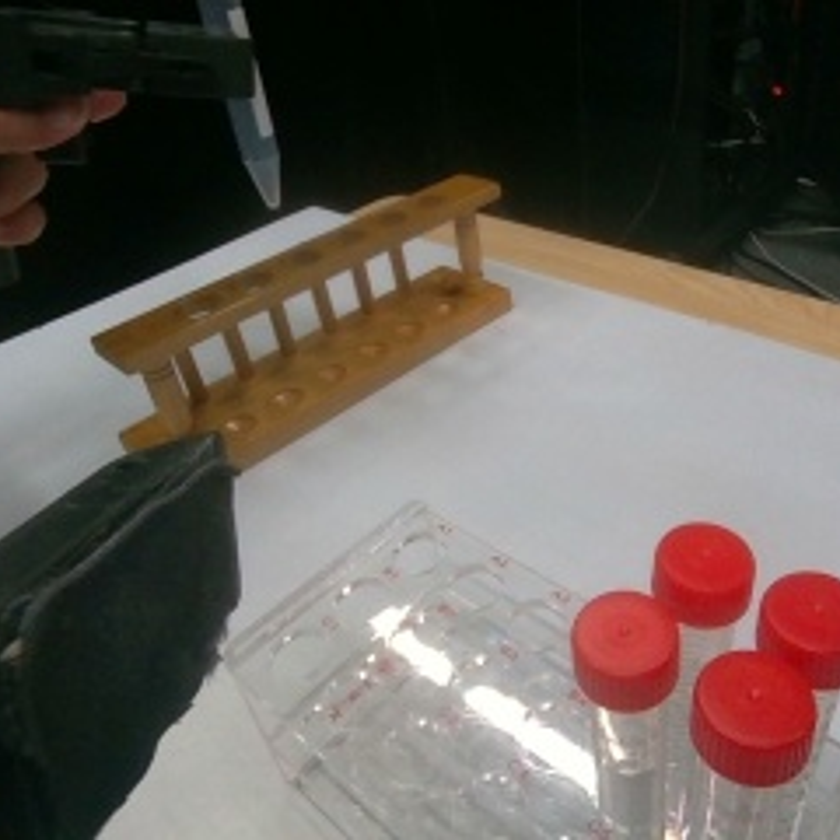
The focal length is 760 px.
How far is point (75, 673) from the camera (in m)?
0.06
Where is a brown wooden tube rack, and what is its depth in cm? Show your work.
Location: (285, 393)
Edges: (283, 254), (350, 404)
Apparent size = √((350 - 283)² + (404 - 254)²) = 164 px
Actual size ≈ 8.9 cm
Distance from the camera = focal length · actual size / apparent size = 760 · 8.9 / 164 = 41.2 cm
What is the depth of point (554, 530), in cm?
34.3
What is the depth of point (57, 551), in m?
0.06
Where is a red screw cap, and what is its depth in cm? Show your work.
Location: (624, 635)
Edges: (624, 593), (624, 712)
Apparent size = 712 - 593 = 119 px
Actual size ≈ 2.2 cm
Distance from the camera = focal length · actual size / apparent size = 760 · 2.2 / 119 = 14.1 cm
